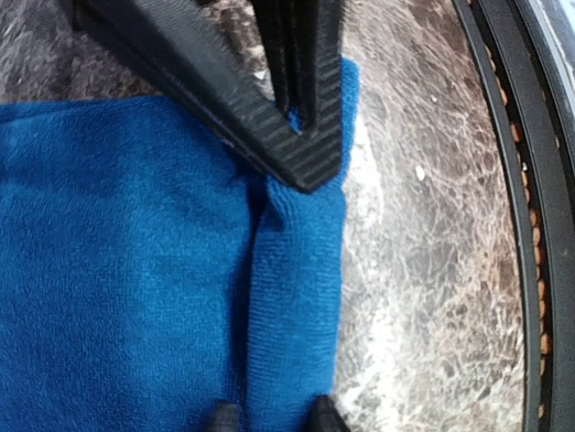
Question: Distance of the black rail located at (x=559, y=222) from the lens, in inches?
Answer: Approximately 6 in.

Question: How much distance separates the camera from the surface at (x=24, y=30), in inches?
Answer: About 5 in from the camera.

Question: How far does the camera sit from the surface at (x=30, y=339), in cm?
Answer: Roughly 10 cm.

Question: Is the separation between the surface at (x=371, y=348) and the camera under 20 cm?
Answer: yes

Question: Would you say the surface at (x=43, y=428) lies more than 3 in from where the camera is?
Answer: yes

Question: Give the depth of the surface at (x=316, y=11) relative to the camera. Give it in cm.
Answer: About 8 cm from the camera.

